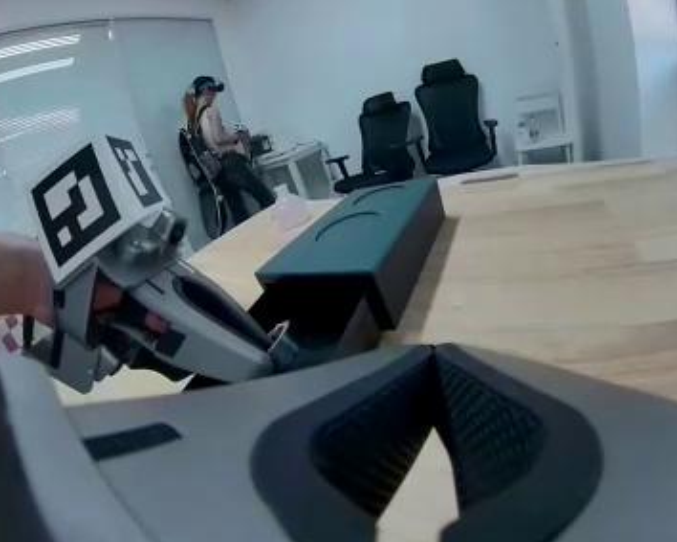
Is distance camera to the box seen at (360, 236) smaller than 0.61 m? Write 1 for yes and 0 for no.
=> 1
